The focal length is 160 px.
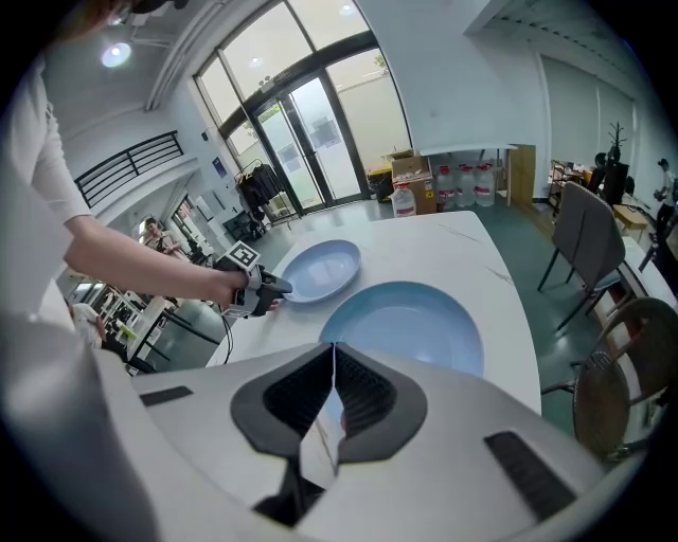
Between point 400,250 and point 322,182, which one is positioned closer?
point 400,250

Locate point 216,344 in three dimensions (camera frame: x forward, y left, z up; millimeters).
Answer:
(1447, 1359, -882)

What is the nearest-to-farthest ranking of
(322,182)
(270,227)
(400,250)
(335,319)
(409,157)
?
(335,319) → (400,250) → (409,157) → (322,182) → (270,227)

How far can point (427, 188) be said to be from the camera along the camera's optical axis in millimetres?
1618

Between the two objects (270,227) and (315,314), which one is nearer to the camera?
(315,314)

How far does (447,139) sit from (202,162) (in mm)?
5095

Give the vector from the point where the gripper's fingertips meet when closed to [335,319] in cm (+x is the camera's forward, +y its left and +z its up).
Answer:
(18.5, -0.4, -4.6)

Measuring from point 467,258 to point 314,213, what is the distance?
346.8 cm

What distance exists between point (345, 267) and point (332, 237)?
0.681 ft

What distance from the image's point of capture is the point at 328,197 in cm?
313.9

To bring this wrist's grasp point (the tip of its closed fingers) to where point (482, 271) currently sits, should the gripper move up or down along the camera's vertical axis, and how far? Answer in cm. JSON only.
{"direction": "up", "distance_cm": 4.3}

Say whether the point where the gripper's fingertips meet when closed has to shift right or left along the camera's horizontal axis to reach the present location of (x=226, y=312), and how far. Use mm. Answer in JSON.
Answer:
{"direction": "left", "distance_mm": 221}

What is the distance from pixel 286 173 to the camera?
3.009m

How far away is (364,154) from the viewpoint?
2.394 m

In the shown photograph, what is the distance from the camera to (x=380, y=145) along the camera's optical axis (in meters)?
2.221

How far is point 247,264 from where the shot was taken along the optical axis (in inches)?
12.78

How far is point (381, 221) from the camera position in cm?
57.7

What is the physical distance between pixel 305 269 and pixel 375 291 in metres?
0.279

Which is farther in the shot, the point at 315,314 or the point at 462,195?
the point at 462,195

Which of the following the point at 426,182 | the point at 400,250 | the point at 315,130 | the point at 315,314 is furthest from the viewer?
the point at 315,130

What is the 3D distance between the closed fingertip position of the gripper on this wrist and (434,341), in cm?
21.1

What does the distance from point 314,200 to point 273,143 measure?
1461mm

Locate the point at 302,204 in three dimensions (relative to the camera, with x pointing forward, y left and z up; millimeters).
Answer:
(3457, 786, 1411)

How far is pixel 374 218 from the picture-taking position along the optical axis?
2.294 metres

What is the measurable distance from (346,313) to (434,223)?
15.65 inches

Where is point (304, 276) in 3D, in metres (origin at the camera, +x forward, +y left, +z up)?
(0.491, 0.101, -0.032)

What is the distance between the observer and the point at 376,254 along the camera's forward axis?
448mm
